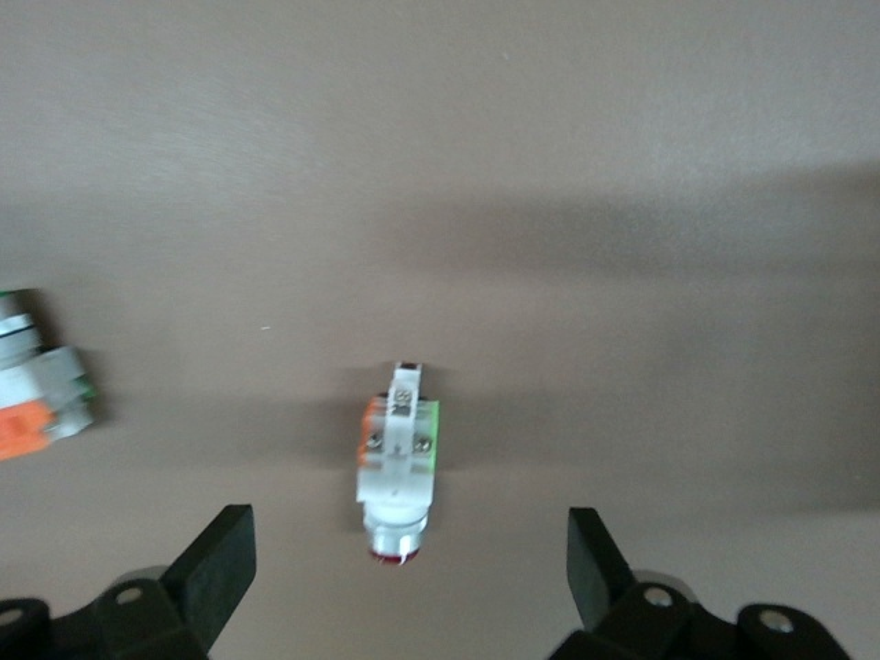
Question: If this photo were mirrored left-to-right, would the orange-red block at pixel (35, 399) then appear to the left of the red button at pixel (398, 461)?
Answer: No.

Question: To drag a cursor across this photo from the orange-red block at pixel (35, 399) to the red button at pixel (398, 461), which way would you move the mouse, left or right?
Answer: Right.

